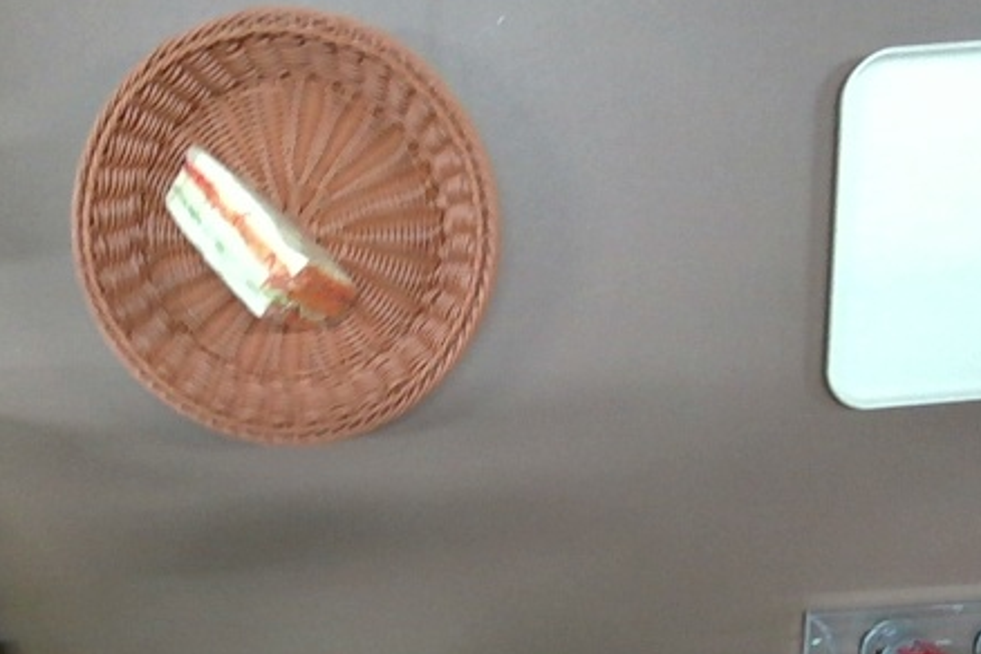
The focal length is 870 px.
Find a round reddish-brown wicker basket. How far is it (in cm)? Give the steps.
Position in the image: (122, 294)
Edges: (285, 10), (285, 442)
Span in pixels = 442 - 10 = 432 px
True span ≈ 29.1 cm
Distance from the camera = focal length · true span / span in pixels = 870 · 29.1 / 432 = 58.6 cm
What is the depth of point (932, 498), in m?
0.712
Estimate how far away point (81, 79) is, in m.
0.620
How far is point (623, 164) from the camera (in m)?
0.640
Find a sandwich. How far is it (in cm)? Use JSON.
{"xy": [260, 238], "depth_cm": 54.6}
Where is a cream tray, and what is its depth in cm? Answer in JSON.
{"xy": [973, 227], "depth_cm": 65.2}
